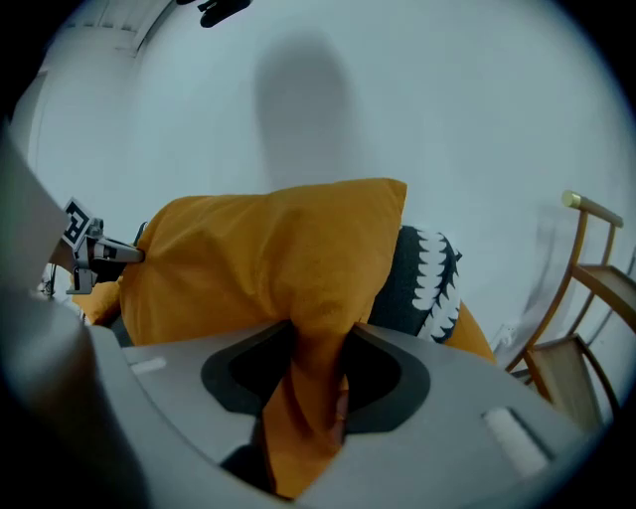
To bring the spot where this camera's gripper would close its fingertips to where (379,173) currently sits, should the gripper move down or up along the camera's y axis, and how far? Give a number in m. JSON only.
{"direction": "up", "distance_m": 0.178}

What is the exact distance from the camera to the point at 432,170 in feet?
0.631

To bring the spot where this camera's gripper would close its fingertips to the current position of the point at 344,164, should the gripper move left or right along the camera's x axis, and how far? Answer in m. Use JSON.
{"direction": "right", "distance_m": 0.053}

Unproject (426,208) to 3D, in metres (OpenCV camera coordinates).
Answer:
(0.184, -0.068, 0.216)

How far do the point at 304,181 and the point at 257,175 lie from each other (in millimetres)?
114

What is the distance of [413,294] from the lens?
19.4 cm

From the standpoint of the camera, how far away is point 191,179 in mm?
370

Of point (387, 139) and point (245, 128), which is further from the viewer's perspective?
point (245, 128)

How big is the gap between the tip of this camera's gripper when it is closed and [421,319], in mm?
193

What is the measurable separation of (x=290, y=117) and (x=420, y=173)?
25.6cm

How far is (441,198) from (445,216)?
32 millimetres

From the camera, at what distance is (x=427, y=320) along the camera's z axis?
0.183 meters

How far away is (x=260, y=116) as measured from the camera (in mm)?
244

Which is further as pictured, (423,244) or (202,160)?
(202,160)

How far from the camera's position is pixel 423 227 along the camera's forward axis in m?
0.227

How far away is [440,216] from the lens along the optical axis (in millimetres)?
212

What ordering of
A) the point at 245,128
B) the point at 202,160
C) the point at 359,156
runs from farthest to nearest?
the point at 202,160
the point at 245,128
the point at 359,156

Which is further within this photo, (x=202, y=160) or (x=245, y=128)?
(x=202, y=160)

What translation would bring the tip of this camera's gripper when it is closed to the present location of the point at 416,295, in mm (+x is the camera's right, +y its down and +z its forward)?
(153, 17, 86)

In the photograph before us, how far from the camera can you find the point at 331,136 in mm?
226

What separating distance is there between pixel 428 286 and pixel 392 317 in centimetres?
7.2

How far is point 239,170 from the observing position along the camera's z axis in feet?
1.006

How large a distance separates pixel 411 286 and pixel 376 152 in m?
0.219

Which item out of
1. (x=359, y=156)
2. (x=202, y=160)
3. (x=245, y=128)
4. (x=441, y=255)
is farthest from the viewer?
(x=202, y=160)

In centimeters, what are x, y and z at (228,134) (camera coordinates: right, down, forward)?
(-21.8, -27.7, 28.0)

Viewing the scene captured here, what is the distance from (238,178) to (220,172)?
72 mm

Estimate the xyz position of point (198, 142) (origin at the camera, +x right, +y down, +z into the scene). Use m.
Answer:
(-0.350, -0.311, 0.314)
